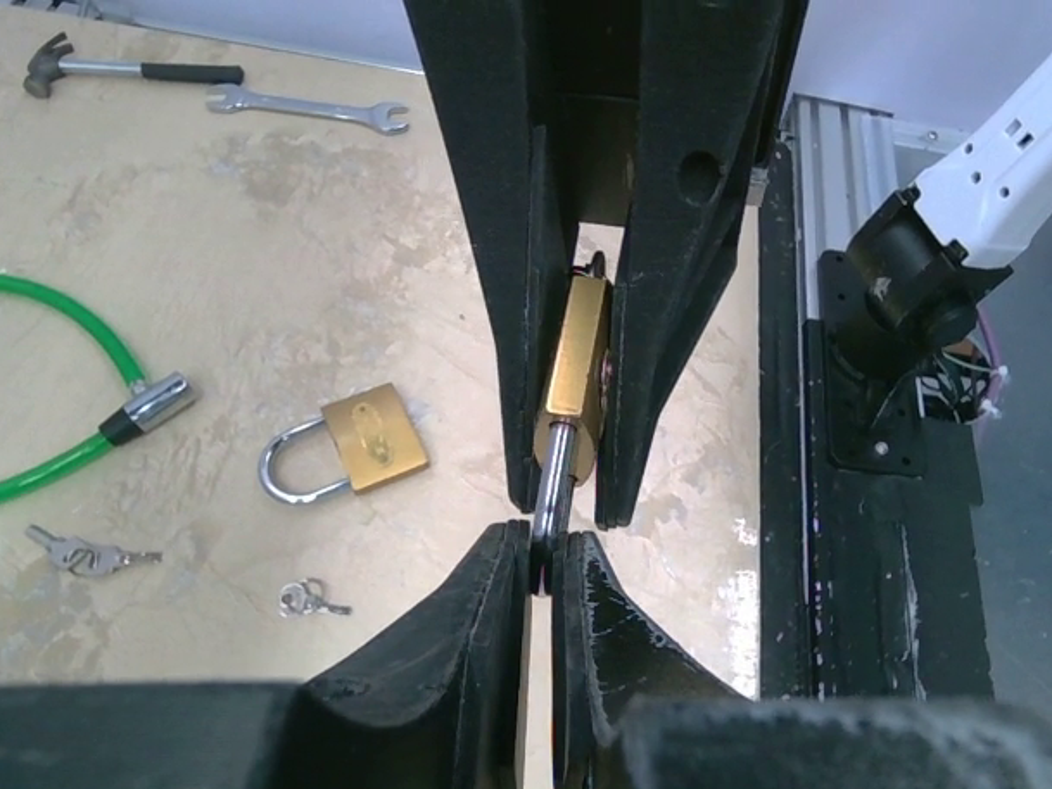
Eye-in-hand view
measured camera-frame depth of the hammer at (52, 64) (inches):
24.5
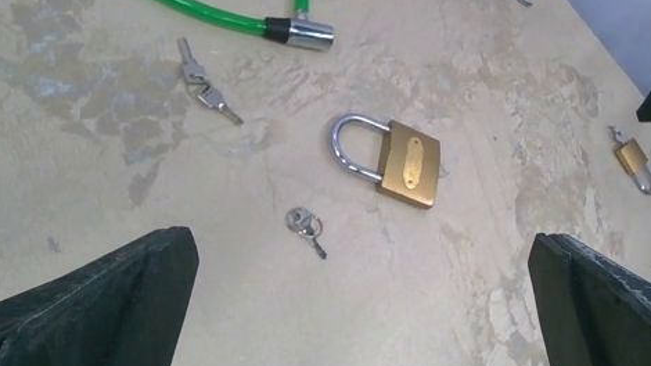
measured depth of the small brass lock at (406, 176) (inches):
19.7
